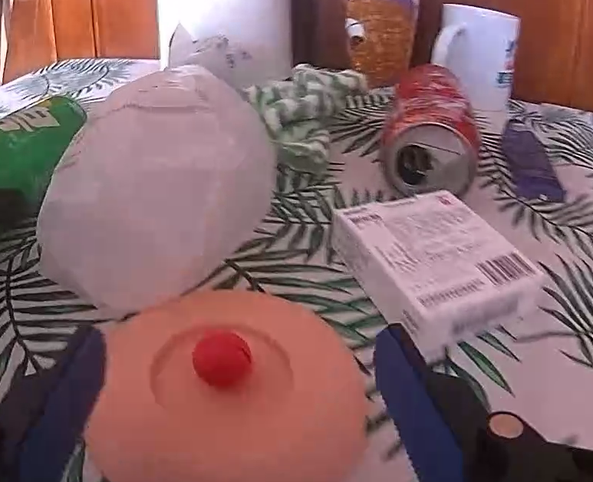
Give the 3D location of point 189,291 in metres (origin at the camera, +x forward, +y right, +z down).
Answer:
(0.176, -0.040, 0.019)

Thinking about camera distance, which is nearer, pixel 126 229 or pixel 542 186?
pixel 126 229

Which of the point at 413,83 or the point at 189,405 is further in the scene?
the point at 413,83

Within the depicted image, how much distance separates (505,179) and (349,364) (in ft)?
0.71

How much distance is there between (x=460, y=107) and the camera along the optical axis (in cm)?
27.1

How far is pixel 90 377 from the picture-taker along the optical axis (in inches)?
3.93

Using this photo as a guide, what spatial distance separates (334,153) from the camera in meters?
0.33

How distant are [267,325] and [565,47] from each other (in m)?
0.49

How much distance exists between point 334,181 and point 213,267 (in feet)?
0.46

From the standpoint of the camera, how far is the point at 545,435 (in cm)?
14.2

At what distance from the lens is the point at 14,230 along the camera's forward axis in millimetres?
229

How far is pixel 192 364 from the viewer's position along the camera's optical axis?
0.14 m

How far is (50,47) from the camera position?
61.0 centimetres

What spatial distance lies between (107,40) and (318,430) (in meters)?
0.62

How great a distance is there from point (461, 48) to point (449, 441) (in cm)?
41.7

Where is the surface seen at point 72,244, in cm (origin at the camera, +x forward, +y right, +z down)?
(15.1, -7.7, 0.2)

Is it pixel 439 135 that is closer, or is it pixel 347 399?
pixel 347 399

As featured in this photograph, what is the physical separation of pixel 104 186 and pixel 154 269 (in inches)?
1.30

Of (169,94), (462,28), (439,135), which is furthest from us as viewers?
(462,28)

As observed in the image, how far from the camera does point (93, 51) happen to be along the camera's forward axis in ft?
1.96

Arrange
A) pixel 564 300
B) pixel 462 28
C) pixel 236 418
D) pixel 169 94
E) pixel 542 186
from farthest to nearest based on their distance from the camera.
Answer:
pixel 462 28
pixel 542 186
pixel 564 300
pixel 169 94
pixel 236 418

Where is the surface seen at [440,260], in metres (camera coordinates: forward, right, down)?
(0.192, 0.061, 0.009)

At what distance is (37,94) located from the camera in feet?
1.49
